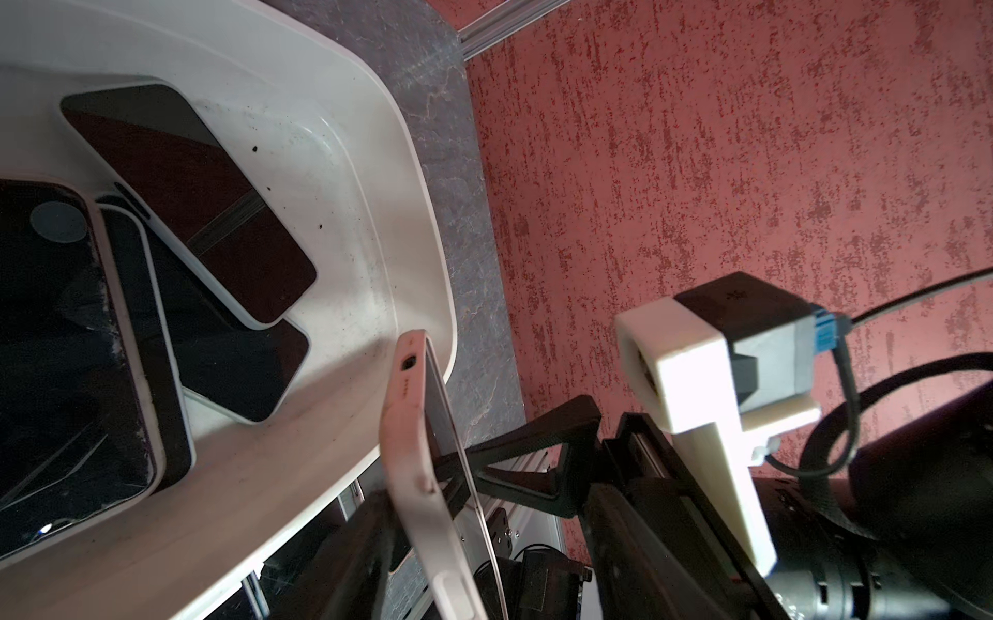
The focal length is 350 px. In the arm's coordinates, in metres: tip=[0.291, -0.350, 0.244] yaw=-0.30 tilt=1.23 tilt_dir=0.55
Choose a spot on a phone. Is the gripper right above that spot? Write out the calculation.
Phone: at (413, 429)
Where the gripper would land: (161, 469)
Error right in the image ≈ -0.020 m (measured in the arm's xy plane; from this camera angle, the point appears right of the landing spot)
Error up in the image ≈ 0.018 m
Image right, in the arm's axes = (cos(yaw), sin(yaw)) = (cos(-0.30), sin(-0.30)) = (0.955, -0.296)
Image up, in the arm's axes = (-sin(yaw), cos(yaw)) = (0.296, 0.955)
Move = error right × image right + error up × image up = -0.020 × (0.955, -0.296) + 0.018 × (0.296, 0.955) = (-0.014, 0.023) m
Goal = tip + move = (0.291, -0.350) + (-0.014, 0.023) = (0.277, -0.327) m
Distance to move = √((-0.014)² + 0.023²) = 0.027 m
Lined up (within 0.02 m)? 0.027 ≥ 0.02, so no
